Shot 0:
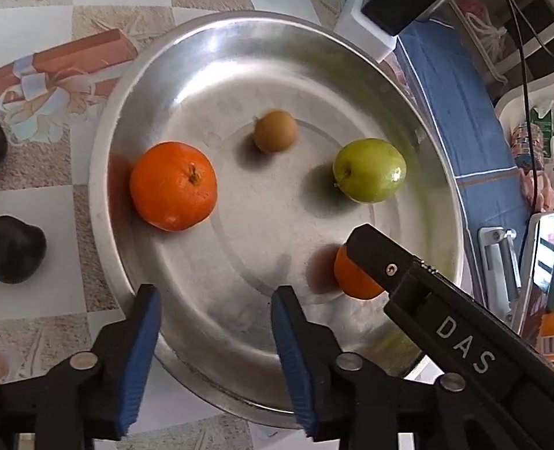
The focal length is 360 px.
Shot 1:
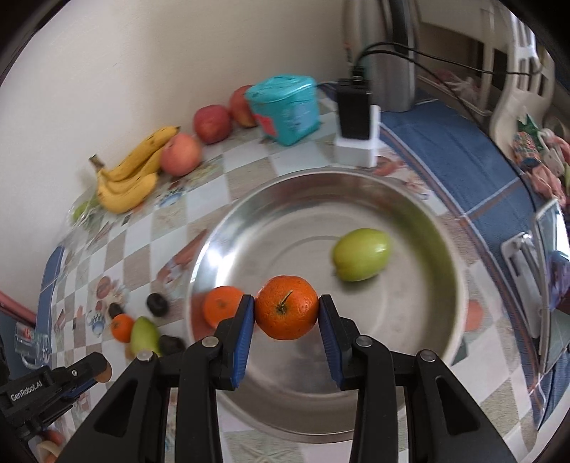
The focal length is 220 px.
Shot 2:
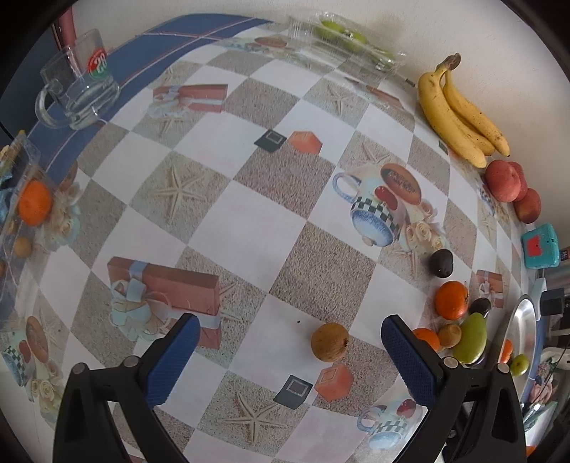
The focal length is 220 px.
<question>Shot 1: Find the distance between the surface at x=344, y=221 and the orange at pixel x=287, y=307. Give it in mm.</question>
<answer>128 mm</answer>
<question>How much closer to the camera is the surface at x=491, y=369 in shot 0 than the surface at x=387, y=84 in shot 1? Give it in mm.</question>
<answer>176 mm</answer>
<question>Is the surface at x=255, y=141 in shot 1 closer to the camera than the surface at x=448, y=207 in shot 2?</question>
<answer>nope</answer>
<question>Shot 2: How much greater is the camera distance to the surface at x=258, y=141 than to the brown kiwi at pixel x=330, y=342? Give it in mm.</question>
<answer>46 mm</answer>
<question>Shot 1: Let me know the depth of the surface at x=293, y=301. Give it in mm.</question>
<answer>108 mm</answer>
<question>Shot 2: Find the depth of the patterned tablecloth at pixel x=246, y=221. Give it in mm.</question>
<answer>156 mm</answer>
